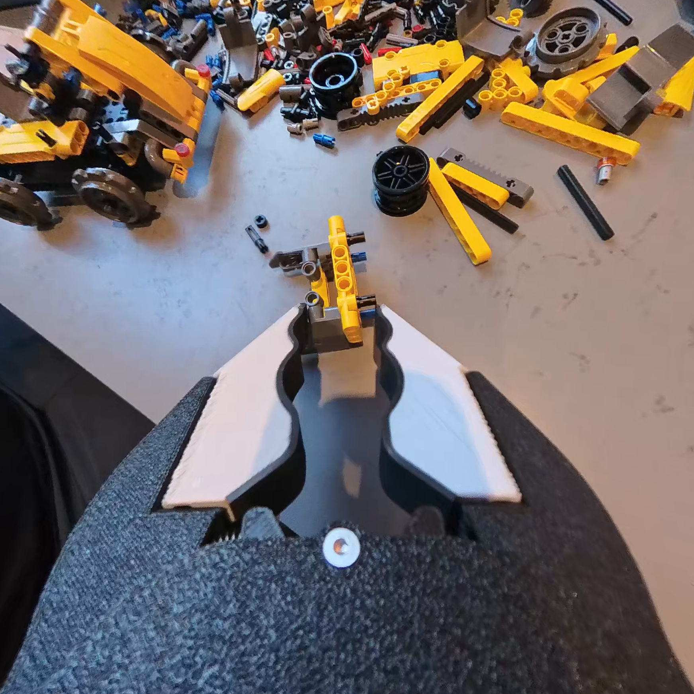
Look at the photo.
Which is at less depth: the bench at 541,373 or the point at 99,269?
Should be the bench at 541,373.
Is the small yellow-and-grey brick assembly at 344,284 out past 7 cm from the camera? True or false?
True.
Compute the depth of the point at 621,5 in camera coordinates. Report lengths in centimetres.
19.6 cm, roughly.
What is the range offset of the point at 574,382 behind the point at 554,480? Report lengths in centimetres.
The point at 574,382 is 7.9 cm farther back.
What is the depth value of the grey table at 582,373? Report lengths in centimetres.
14.6 cm or so.
